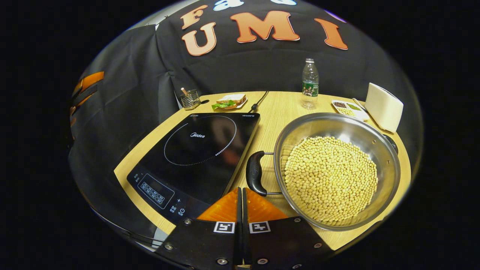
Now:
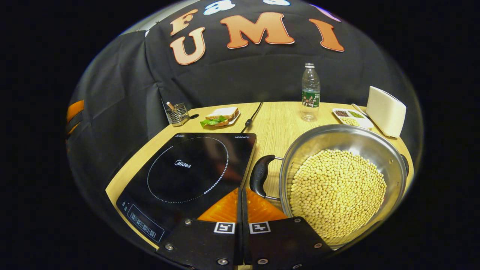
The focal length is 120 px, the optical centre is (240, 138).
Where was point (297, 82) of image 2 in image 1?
[300, 75]
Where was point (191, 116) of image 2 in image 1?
[201, 102]
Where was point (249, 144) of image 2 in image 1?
[252, 122]
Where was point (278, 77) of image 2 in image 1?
[284, 69]
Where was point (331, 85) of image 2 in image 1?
[333, 79]
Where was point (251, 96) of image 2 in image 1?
[257, 86]
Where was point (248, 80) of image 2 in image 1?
[255, 71]
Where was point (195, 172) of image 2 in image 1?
[208, 140]
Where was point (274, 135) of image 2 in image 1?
[276, 118]
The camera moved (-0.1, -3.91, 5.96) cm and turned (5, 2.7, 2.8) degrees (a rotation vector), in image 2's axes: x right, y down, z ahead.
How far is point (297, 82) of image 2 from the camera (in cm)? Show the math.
Same point in image 1: (300, 75)
Lens distortion: too large to triangulate
Depth by eye ~ 52.0 cm
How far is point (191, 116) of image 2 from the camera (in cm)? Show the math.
Same point in image 1: (201, 102)
Lens distortion: too large to triangulate
Depth by eye ~ 60.4 cm
